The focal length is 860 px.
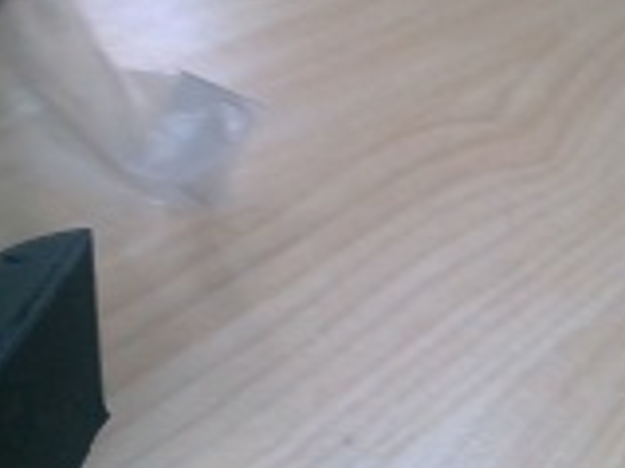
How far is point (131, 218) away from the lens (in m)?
0.245

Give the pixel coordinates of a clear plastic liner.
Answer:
[174, 127]

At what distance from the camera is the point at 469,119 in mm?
294

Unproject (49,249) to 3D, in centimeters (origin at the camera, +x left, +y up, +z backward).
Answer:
(2.9, -0.2, -9.4)

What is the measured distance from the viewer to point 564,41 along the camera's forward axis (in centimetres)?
33.5

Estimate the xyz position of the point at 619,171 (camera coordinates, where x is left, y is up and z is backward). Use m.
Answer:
(-0.100, 0.021, -0.282)

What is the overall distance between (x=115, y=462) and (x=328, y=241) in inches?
3.48

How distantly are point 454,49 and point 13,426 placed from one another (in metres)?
0.275

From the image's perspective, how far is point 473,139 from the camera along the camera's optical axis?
0.286 metres

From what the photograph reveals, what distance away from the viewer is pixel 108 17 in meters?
0.317

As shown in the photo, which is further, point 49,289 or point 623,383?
point 623,383

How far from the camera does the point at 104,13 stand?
0.318 metres

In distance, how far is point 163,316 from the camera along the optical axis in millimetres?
222

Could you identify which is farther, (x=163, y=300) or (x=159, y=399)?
(x=163, y=300)

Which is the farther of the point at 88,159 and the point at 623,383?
the point at 623,383

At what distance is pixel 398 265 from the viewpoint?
24.3 centimetres

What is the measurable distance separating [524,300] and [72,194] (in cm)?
13.1
